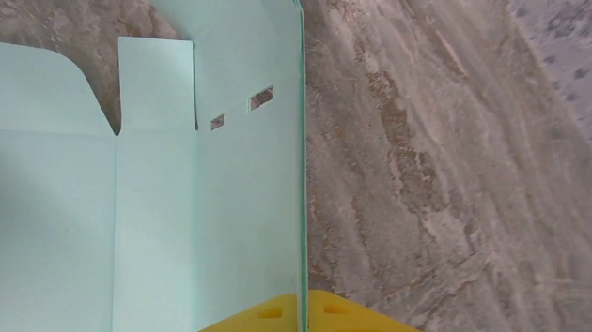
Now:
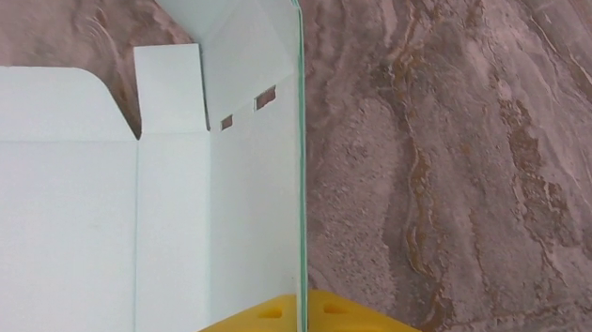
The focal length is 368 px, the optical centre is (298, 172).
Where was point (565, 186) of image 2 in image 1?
[432, 153]
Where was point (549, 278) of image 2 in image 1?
[426, 245]
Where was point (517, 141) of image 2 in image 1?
[388, 115]
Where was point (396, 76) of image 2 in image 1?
hidden
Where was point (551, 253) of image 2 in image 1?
[426, 221]
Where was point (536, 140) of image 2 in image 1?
[404, 111]
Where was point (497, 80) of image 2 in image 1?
[363, 51]
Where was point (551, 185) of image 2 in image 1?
[421, 154]
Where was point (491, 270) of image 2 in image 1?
[377, 252]
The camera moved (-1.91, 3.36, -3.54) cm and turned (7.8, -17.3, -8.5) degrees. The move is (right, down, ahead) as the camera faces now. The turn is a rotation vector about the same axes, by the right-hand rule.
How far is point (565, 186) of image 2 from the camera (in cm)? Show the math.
Same point in image 1: (432, 153)
Lens distortion: small
Corrected for the turn = (432, 153) rotated by (-7.8, 17.3, 8.5) degrees = (577, 238)
Parallax in y = 238 − 186 = 52 px
Pixels from centre = 238 − 172 = 66 px
Depth = (focal length × move down − pixels from centre × move ahead) ÷ parallax = (368 × 3.36 − 66 × (-3.54)) ÷ 52 = (1236.48 − (-233.64)) ÷ 52 = 1470.12 ÷ 52 = 28.3 cm
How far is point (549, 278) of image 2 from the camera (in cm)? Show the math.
Same point in image 1: (426, 245)
Lens distortion: small
Corrected for the turn = (426, 245) rotated by (-7.8, 17.3, 8.5) degrees = (559, 349)
Parallax in y = 349 − 278 = 71 px
Pixels from centre = 349 − 172 = 177 px
Depth = (focal length × move down − pixels from centre × move ahead) ÷ parallax = (368 × 3.36 − 177 × (-3.54)) ÷ 71 = (1236.48 − (-626.58)) ÷ 71 = 1863.06 ÷ 71 = 26.2 cm
